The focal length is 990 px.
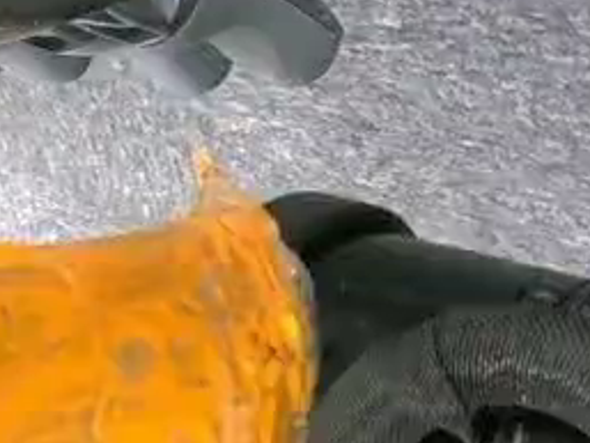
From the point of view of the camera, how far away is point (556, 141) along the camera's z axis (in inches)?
27.75

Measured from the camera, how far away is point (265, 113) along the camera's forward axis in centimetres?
80.5

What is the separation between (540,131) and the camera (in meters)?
0.71

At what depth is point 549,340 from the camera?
0.13 meters

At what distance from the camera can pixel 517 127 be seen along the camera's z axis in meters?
0.71

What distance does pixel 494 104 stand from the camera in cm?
71.4

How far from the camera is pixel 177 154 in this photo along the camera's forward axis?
869 millimetres

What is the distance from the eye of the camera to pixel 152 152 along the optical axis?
2.889 feet
